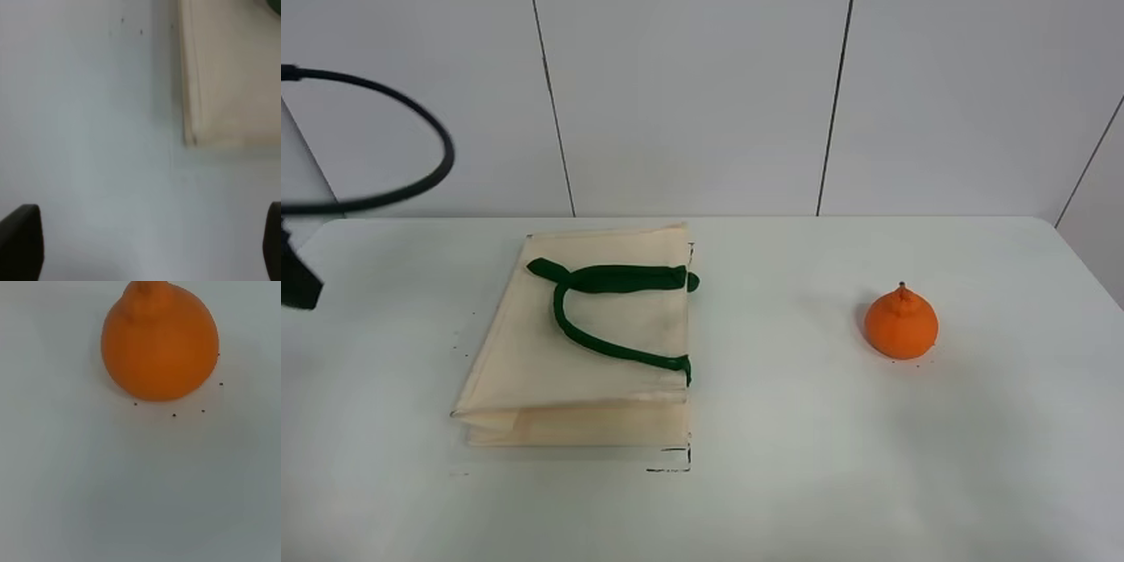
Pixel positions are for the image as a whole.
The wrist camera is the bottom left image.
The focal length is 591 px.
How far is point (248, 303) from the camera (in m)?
0.534
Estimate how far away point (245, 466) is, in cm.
42.1
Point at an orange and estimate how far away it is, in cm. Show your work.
Position in the image: (159, 339)
Endpoints: (109, 310), (208, 375)
Size in pixels = √((208 − 109)² + (375 − 310)²) = 118 px
Physical size ≈ 8.7 cm
Distance from the camera = focal length × physical size / size in pixels = 591 × 8.7 / 118 = 43.6 cm
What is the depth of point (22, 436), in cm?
43.7
